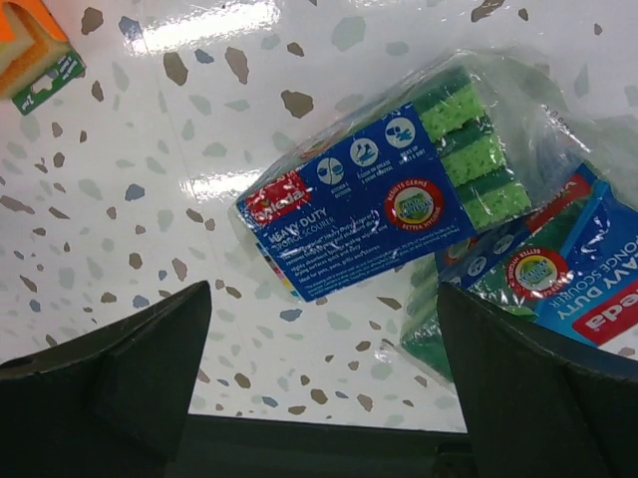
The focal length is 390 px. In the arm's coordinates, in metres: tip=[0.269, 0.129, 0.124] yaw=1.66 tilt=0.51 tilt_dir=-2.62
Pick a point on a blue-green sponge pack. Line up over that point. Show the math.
Blue-green sponge pack: at (437, 163)
Where the gripper would land: (341, 252)
Gap right in the picture ≈ 0.039 m
Gap up in the picture ≈ 0.043 m
Picture right, in the arm's axes = (cos(yaw), sin(yaw)) = (cos(1.66), sin(1.66)) = (-0.089, 0.996)
Picture up, in the arm's axes = (-sin(yaw), cos(yaw)) = (-0.996, -0.089)
Move = gap right × picture right + gap up × picture up = 0.039 × (-0.089, 0.996) + 0.043 × (-0.996, -0.089) = (-0.046, 0.035) m
Target = tip + move = (0.269, 0.129) + (-0.046, 0.035) = (0.223, 0.164) m
Distance to move = √((-0.046)² + 0.035²) = 0.058 m
Lined up before moving (within 0.02 m)? 0.058 ≥ 0.02, so no
